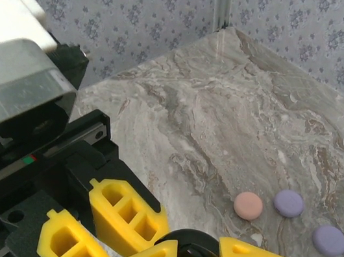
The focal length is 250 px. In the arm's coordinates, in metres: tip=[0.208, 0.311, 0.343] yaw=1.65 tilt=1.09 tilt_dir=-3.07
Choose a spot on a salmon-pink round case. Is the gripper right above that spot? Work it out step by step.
Salmon-pink round case: pixel (248, 206)
Where the gripper would land: (199, 251)
Offset right in the image ≈ 0.088 m
Offset up in the image ≈ 0.164 m
Image right, in the arm's axes = (cos(yaw), sin(yaw)) = (cos(1.65), sin(1.65)) = (-0.079, 0.997)
Image up, in the arm's axes = (-sin(yaw), cos(yaw)) = (-0.997, -0.079)
Move = offset right · image right + offset up · image up = 0.088 · (-0.079, 0.997) + 0.164 · (-0.997, -0.079) = (-0.170, 0.075) m
Goal = tip + move = (0.208, 0.311) + (-0.170, 0.075) = (0.038, 0.386) m
Distance to move = √((-0.170)² + 0.075²) = 0.186 m
Lined up (within 0.02 m)? 0.186 ≥ 0.02, so no
